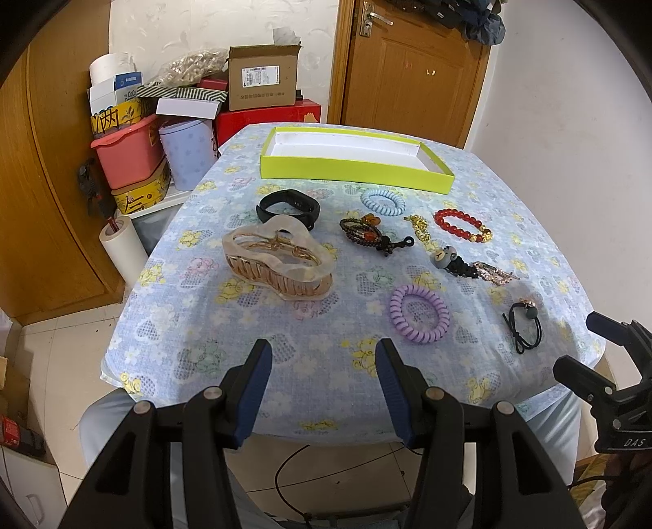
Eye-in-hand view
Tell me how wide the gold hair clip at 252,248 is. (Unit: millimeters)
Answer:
About 56 mm.
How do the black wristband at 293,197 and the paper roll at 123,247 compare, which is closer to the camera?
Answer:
The black wristband.
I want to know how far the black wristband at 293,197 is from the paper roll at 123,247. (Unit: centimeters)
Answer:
About 72 cm.
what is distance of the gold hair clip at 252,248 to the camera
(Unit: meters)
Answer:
About 0.19 m.
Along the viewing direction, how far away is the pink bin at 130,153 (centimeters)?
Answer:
About 54 cm.
